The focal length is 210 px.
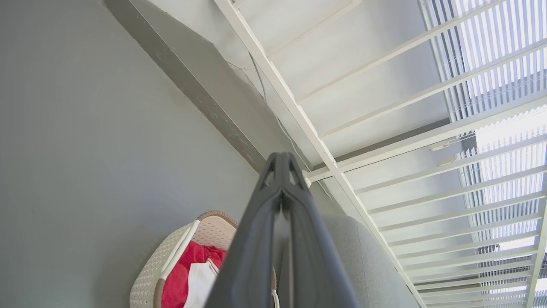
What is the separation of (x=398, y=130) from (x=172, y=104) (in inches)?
41.53

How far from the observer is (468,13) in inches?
22.25

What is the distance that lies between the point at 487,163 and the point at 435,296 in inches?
50.26

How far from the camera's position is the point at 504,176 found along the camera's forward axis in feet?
3.001

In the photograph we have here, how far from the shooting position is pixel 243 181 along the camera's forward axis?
30.44 inches

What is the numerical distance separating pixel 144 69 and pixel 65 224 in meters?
0.436

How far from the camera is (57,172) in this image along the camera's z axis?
358mm

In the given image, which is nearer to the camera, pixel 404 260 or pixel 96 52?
pixel 96 52

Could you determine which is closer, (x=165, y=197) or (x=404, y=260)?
(x=165, y=197)

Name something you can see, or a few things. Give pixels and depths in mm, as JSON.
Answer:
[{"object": "basket", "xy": [149, 278], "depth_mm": 340}]

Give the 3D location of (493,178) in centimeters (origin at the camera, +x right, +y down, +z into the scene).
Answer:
(104.6, 14.6, 93.4)

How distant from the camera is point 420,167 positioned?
1.091 metres

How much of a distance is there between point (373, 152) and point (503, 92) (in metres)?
0.520

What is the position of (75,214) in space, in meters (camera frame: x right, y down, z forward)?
(-0.350, 0.119, 0.358)

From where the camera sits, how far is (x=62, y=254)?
323 millimetres

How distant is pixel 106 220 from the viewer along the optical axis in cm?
39.3

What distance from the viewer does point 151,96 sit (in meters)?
0.579

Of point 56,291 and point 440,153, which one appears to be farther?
point 440,153
